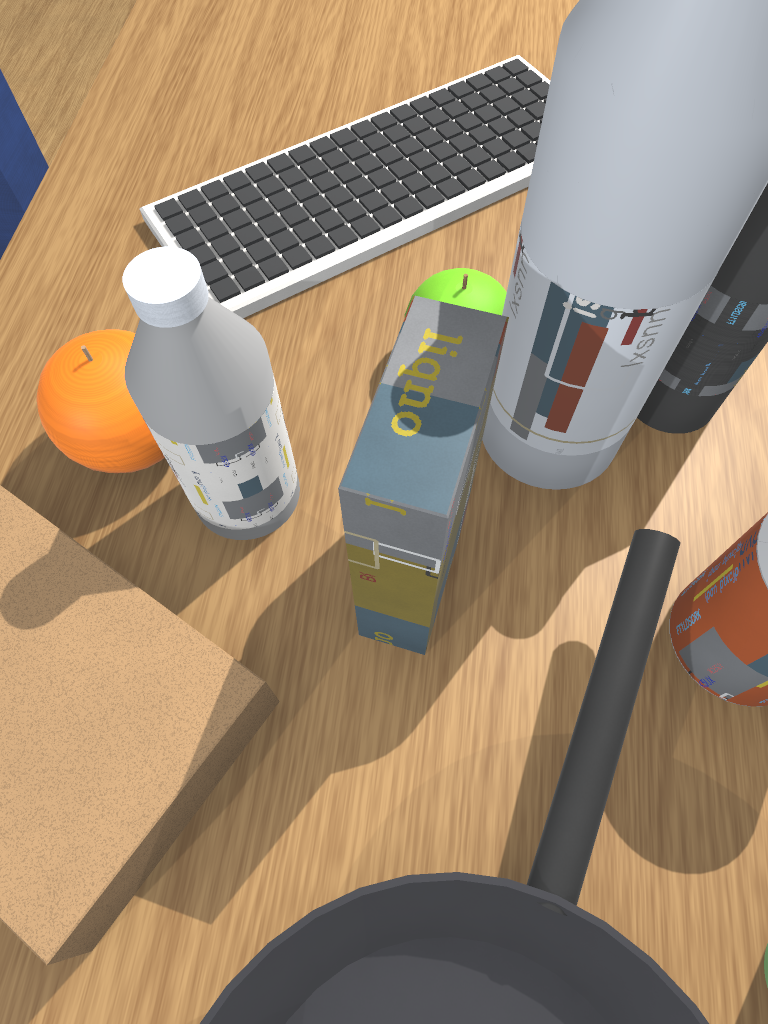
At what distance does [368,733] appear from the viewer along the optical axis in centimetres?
35.8

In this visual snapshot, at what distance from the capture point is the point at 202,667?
326 millimetres

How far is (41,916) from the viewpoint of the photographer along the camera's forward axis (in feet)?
0.919

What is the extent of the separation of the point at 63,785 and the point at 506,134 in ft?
1.778

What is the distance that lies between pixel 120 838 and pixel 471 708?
0.177m

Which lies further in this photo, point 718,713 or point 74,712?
point 718,713

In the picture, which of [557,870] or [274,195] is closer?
[557,870]

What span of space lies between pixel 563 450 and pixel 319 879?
0.829 feet

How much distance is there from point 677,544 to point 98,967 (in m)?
0.331

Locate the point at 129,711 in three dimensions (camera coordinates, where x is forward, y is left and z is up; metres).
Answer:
(0.317, 0.117, -0.092)

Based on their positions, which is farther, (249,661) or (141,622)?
(249,661)

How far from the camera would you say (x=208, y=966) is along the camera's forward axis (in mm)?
313

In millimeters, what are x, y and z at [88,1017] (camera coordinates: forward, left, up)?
(304, 131, -224)

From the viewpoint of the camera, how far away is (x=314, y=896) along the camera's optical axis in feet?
1.065

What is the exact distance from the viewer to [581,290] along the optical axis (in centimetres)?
28.3

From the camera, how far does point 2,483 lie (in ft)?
1.400

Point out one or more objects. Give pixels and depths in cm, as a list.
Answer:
- box [417, 468]: 23.2 cm
- keyboard [358, 188]: 52.0 cm

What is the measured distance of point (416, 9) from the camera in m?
0.657
